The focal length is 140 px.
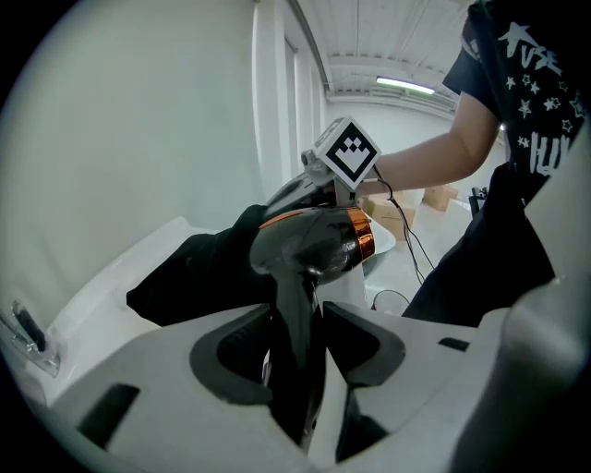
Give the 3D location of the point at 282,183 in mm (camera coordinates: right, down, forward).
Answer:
(-105, -422, 1082)

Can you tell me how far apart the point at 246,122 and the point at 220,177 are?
18.62 inches

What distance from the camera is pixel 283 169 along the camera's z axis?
1.055 m

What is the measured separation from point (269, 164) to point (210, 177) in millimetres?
546

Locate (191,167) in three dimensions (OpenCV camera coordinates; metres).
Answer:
(-0.448, -0.294, 0.487)

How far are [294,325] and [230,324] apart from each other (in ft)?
0.145

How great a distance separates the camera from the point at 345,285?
18.6 centimetres

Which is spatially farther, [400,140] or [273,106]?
[400,140]

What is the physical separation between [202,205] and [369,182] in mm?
677

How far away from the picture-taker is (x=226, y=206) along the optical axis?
0.752 meters

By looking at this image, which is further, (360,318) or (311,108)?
(311,108)

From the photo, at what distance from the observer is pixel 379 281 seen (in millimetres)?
1127

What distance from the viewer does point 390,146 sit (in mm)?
2736

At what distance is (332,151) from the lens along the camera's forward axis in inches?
5.39

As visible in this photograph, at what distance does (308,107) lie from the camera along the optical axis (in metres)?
1.507

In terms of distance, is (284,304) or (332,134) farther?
(332,134)

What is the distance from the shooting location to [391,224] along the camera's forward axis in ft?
5.094
